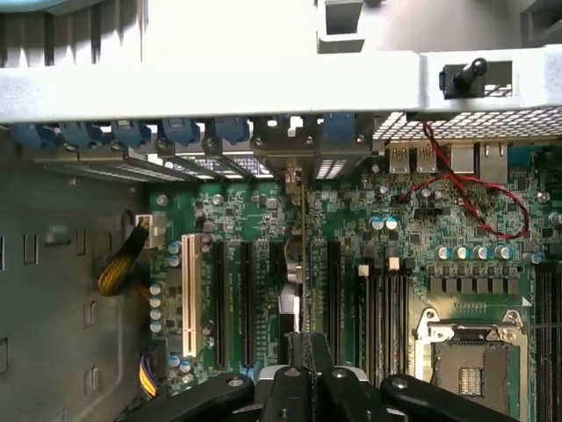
measured depth of the surface at (x=236, y=233):
0.254 metres.
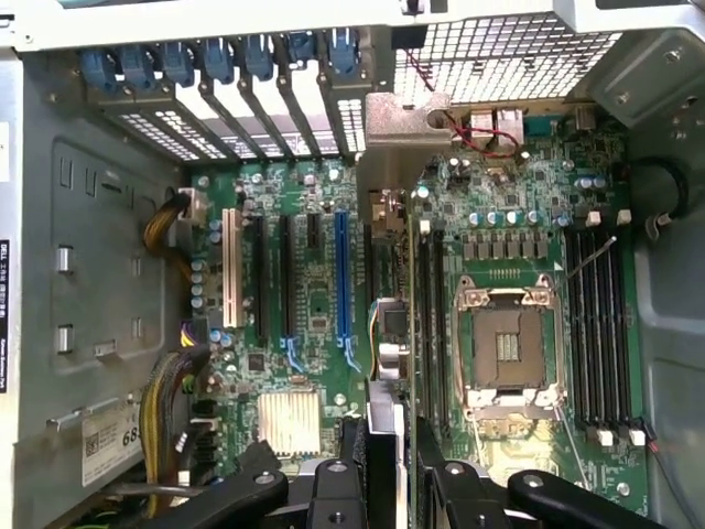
measured depth of the CPU socket seen at (x=509, y=347):
0.308 metres.
